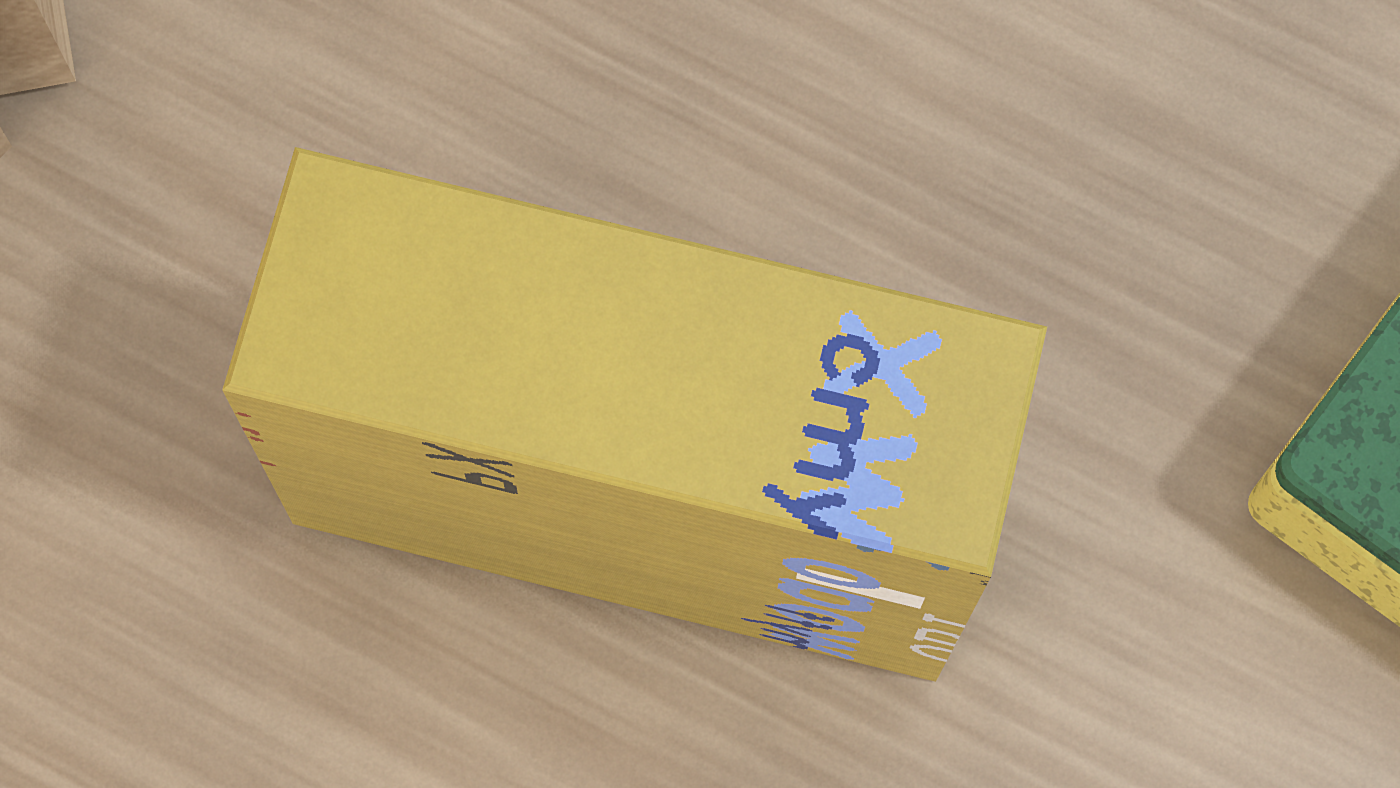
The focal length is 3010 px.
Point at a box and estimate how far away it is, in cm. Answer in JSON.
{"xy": [631, 413], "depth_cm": 33.9}
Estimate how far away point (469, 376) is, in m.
0.34
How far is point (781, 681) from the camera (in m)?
0.40
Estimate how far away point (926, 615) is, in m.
0.36
